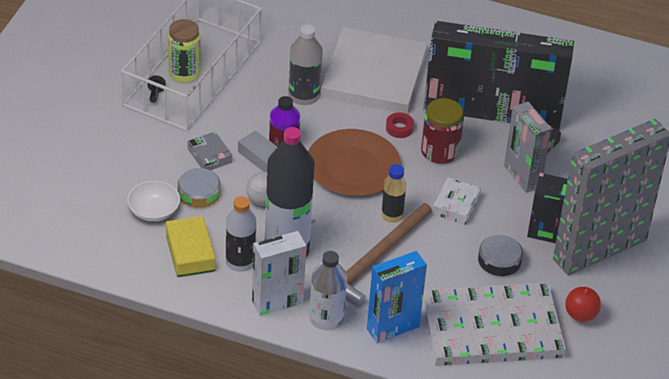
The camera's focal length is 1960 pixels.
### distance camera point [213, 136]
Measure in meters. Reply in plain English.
The image puts point [213, 136] at a depth of 3.98m.

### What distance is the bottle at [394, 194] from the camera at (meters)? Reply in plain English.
The range from the camera to the bottle at [394, 194] is 3.81m.

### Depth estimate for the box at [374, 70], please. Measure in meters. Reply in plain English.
From where the picture was taken, the box at [374, 70] is about 4.13m away.

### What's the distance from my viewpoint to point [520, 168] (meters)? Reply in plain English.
In this image, the depth of point [520, 168] is roughly 3.93m.

